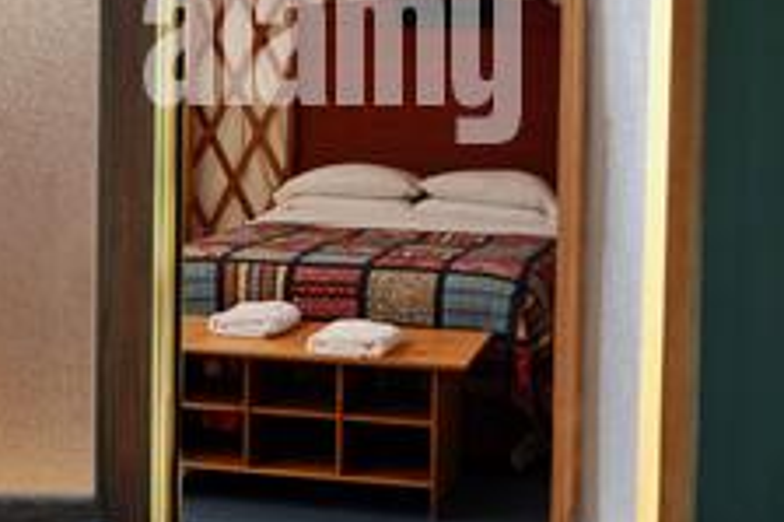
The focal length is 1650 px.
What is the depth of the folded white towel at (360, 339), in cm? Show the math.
Edge pixels: (307, 340), (400, 339)
Real size ≈ 25.4 cm
Size in the image = √((400 - 307)² + (340 - 339)²) = 93 px
Distance = focal length · real size / size in the image = 1650 · 25.4 / 93 = 450.6 cm
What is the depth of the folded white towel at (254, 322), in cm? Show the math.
Edge pixels: (208, 322), (300, 319)
Real size ≈ 26.6 cm
Size in the image = √((300 - 208)² + (322 - 319)²) = 92 px
Distance = focal length · real size / size in the image = 1650 · 26.6 / 92 = 477.1 cm
